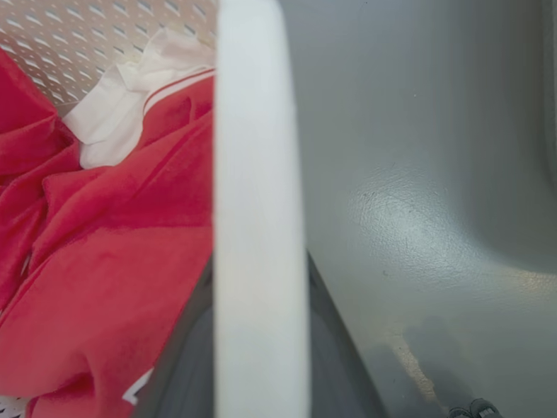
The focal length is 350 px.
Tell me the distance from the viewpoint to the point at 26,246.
About 16.3 cm
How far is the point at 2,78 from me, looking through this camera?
About 16.0 cm
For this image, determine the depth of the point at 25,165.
About 16.9 cm
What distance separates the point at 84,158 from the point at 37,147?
About 2.6 cm
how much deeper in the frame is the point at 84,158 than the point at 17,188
About 3.1 cm
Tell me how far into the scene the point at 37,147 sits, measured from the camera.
About 17.1 cm
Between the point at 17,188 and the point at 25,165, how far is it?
About 1.5 cm
